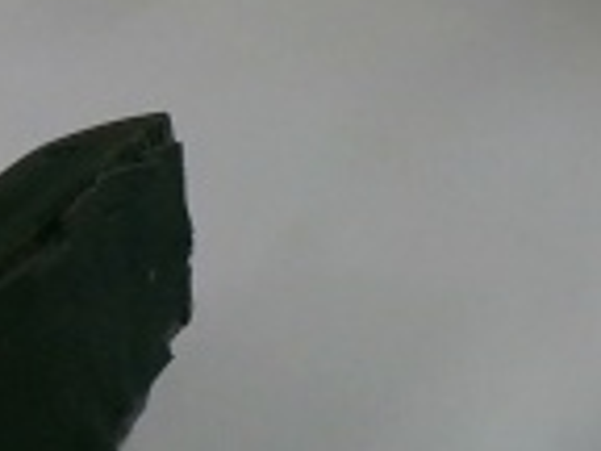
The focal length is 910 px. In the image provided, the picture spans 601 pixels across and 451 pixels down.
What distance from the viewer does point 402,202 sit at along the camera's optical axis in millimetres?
219

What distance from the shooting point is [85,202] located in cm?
7.9

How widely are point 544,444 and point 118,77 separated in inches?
5.58

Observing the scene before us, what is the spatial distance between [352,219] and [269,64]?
58 mm

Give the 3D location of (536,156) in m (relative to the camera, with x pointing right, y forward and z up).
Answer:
(0.060, 0.228, 0.017)

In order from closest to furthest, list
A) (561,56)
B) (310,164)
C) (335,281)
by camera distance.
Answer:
(335,281) → (310,164) → (561,56)

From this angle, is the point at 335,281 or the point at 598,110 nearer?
the point at 335,281

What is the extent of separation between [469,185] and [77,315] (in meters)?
0.156

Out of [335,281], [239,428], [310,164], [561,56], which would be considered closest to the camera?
[239,428]

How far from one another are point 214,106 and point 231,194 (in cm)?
3.0

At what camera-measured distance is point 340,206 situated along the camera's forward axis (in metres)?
0.218

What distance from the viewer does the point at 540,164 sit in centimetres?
22.6

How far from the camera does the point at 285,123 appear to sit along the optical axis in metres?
0.237

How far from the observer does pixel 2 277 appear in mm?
71

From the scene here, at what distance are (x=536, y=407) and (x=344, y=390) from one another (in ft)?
0.128

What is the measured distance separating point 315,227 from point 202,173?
0.102 feet

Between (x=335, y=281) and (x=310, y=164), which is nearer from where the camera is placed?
(x=335, y=281)

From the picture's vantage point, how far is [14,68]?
25.0 centimetres

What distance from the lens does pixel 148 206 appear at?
8.8cm

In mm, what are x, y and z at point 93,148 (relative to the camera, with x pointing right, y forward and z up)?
(-18, 87, 7)

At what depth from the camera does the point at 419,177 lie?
22.4 centimetres

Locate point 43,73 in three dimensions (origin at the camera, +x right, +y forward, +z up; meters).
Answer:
(-0.063, 0.248, 0.039)
